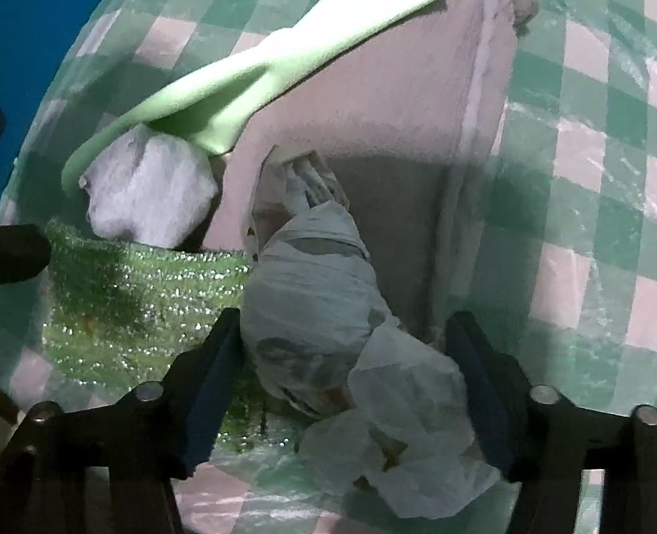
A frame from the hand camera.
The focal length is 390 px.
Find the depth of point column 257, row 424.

Depth: 14.7 centimetres.

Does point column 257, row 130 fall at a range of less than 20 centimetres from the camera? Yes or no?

Yes.

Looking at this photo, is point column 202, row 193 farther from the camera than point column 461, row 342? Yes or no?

Yes.

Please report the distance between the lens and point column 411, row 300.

13.7 centimetres, roughly.

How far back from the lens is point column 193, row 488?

Approximately 14.0 centimetres.

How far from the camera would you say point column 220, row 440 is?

It's roughly 14.0 centimetres from the lens.

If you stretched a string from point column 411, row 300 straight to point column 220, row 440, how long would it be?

Roughly 9.3 centimetres in a straight line.

